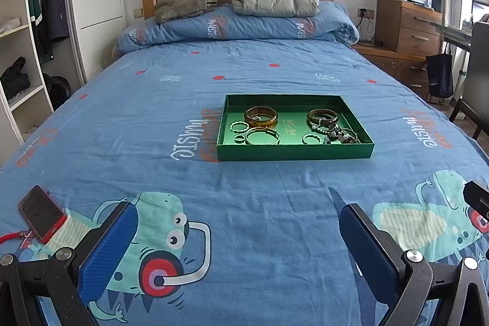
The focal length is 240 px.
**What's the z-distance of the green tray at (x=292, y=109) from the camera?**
576mm.

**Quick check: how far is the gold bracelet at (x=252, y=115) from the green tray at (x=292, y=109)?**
106mm.

